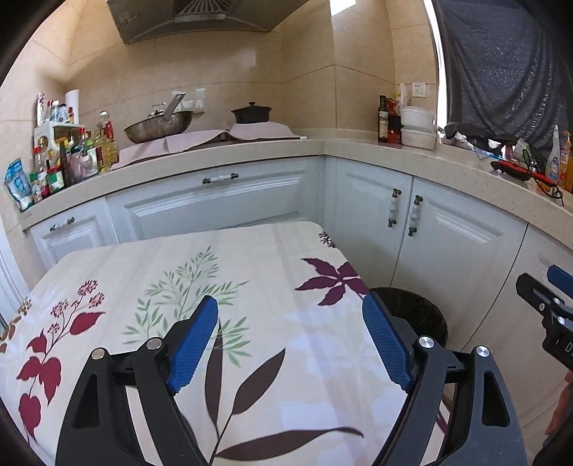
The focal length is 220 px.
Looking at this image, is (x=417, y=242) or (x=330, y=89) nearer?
(x=417, y=242)

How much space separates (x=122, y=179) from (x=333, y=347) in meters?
0.684

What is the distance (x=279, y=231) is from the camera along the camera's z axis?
19.09 inches

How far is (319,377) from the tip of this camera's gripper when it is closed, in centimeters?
12.2

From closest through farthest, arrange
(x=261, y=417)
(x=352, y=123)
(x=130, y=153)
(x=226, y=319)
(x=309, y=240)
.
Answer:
1. (x=261, y=417)
2. (x=226, y=319)
3. (x=309, y=240)
4. (x=130, y=153)
5. (x=352, y=123)

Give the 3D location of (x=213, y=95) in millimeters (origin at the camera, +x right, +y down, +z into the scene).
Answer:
(-419, -800, 970)

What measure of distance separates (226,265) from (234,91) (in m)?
1.111

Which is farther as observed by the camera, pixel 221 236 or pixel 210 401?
pixel 221 236

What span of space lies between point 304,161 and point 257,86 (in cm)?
71.2

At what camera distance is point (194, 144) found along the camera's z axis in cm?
62.1

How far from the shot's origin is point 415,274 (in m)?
0.584

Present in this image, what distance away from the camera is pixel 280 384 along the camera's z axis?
18.3cm

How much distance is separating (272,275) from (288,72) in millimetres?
1262

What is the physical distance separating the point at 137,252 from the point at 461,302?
2.708ft

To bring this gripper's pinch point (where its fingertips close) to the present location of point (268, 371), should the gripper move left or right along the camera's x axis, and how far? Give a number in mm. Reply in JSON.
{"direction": "left", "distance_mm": 22}

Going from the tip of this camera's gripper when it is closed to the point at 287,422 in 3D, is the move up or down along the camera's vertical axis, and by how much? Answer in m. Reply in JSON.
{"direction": "down", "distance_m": 0.126}

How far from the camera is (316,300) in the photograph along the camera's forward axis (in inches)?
11.43

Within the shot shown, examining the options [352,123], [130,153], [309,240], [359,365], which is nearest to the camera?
[359,365]

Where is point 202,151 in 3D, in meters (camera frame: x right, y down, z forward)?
(-0.263, -0.273, 0.593)

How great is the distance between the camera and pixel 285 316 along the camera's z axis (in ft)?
0.874

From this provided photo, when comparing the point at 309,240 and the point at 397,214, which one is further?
the point at 397,214

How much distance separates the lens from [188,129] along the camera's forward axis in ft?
3.258

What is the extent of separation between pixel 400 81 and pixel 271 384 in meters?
1.381

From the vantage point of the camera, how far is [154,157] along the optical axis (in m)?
0.555

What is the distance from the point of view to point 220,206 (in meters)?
0.713

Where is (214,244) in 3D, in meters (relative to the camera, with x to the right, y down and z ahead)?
(-0.154, 0.008, 0.437)

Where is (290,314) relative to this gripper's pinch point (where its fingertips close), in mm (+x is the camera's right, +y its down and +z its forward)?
(1, 59, 139)
